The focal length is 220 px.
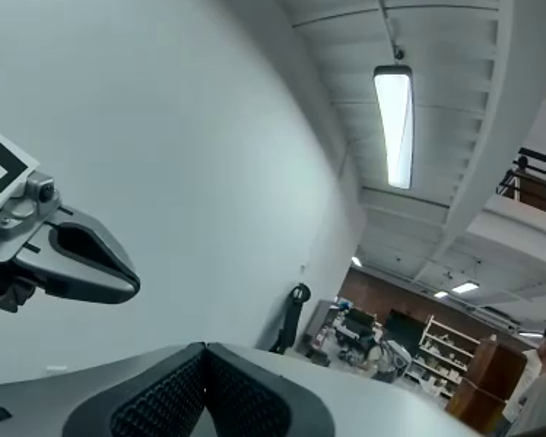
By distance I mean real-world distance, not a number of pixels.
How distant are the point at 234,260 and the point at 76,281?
3.626 ft

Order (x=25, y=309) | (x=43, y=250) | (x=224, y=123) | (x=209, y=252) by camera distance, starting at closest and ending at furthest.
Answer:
(x=43, y=250) → (x=25, y=309) → (x=224, y=123) → (x=209, y=252)

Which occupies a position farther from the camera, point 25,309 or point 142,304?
point 142,304

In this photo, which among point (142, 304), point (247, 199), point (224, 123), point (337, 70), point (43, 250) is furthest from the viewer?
point (337, 70)

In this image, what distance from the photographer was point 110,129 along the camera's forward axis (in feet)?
1.78

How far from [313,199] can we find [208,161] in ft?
3.58

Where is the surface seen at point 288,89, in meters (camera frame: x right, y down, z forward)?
(0.118, -0.747, 1.241)

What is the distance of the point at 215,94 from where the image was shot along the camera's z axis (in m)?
0.85

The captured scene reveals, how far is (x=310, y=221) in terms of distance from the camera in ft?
6.16

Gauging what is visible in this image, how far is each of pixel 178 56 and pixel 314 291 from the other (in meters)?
2.48

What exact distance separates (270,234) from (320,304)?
1.82 m

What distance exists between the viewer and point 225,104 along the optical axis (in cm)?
90.3

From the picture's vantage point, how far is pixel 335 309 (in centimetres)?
304.0

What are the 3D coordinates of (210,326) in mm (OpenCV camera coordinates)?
(-347, 651, 1196)

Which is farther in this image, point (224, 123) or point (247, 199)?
point (247, 199)

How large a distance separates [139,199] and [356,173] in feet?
8.15

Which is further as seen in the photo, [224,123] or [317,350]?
[317,350]

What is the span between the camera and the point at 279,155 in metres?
1.31

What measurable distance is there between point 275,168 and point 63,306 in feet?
4.04

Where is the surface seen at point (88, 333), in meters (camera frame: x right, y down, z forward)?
(-0.689, 0.453, 0.588)

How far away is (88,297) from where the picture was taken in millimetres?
131

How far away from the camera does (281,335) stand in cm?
178.8

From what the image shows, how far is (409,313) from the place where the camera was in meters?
5.93
